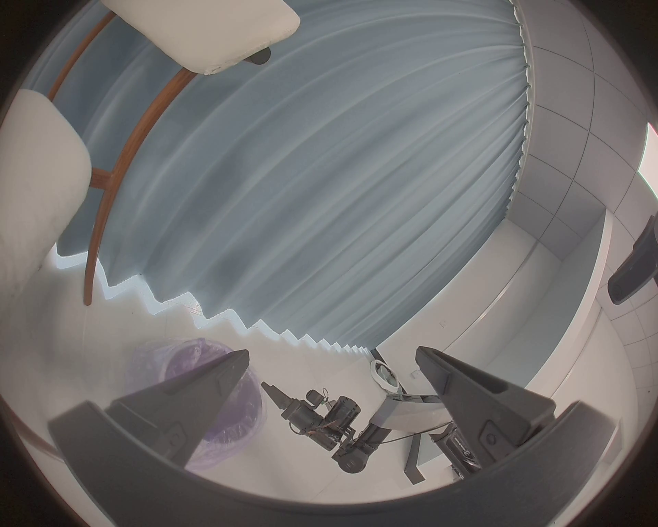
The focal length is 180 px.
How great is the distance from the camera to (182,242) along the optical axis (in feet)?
1.380

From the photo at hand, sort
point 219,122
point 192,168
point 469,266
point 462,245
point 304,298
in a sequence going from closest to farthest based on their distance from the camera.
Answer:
point 219,122, point 192,168, point 304,298, point 462,245, point 469,266

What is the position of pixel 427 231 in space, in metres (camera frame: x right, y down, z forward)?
(0.592, -0.194, 0.974)

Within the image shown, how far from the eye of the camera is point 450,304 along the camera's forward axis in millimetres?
1900

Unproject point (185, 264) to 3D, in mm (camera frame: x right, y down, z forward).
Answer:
(-419, 3, 435)

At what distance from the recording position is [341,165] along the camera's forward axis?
534 mm

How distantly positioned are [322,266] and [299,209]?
0.882ft

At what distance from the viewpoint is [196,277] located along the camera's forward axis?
558mm

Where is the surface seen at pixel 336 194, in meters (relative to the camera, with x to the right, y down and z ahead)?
(0.024, -0.218, 0.540)

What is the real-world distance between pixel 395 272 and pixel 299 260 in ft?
2.174

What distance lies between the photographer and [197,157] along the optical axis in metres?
0.321

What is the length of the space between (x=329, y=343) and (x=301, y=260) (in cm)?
93.6

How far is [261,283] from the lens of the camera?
29.02 inches

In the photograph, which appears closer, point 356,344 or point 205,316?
point 205,316

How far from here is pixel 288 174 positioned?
1.597ft

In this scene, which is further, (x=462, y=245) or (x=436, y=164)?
(x=462, y=245)

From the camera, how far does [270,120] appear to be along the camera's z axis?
372mm

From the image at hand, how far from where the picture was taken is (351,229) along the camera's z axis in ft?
2.324

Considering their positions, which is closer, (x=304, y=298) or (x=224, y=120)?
(x=224, y=120)

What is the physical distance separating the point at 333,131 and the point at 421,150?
44.5cm

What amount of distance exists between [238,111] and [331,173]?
326 millimetres

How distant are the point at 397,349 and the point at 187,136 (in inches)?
97.29

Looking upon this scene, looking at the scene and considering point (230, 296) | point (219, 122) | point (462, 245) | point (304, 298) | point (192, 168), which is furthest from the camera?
point (462, 245)
